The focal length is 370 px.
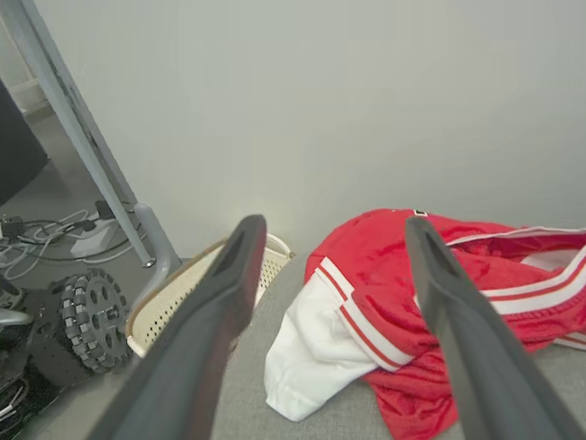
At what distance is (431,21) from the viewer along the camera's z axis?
1.563 feet

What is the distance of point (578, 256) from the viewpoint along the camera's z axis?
0.218 meters

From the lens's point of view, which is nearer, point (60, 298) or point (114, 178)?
point (60, 298)

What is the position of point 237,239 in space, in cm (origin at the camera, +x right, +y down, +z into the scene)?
(-1.4, 0.5, 9.3)

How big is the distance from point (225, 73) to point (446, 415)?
1.963ft

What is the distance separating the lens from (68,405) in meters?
0.738

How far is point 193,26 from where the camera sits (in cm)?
60.2

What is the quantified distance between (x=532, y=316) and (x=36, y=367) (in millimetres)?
808

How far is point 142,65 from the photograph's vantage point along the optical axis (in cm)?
68.0

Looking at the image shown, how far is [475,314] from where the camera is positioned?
0.067 metres

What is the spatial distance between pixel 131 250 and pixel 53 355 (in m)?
0.464

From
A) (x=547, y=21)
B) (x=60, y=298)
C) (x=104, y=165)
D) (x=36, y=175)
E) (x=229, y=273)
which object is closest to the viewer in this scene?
(x=229, y=273)

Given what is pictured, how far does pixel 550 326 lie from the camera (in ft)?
0.688

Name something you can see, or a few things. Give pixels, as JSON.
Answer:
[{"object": "cream perforated basket", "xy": [157, 317]}]

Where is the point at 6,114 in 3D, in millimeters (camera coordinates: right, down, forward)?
(-1294, -479, 1765)

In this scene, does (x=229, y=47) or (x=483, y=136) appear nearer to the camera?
(x=483, y=136)

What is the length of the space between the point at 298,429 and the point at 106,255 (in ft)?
3.441

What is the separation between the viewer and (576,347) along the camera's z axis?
0.740 ft
